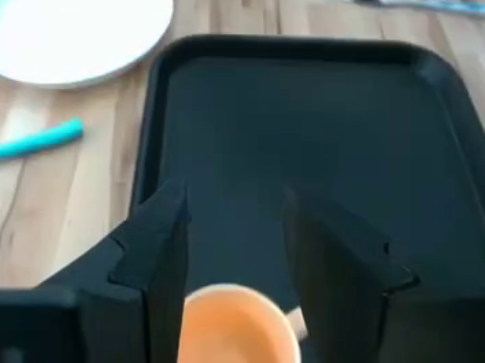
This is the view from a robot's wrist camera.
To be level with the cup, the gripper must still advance 12.5 centimetres.
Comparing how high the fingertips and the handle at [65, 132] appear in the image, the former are lower.
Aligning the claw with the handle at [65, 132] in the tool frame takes 14.8 centimetres to the left and 11.4 centimetres down.
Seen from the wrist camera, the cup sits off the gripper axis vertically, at 16.8 centimetres down.
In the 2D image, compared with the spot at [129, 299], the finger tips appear higher.
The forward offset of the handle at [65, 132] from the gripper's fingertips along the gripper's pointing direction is 33.6 centimetres.
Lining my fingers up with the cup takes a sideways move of 1.7 centimetres to the right.
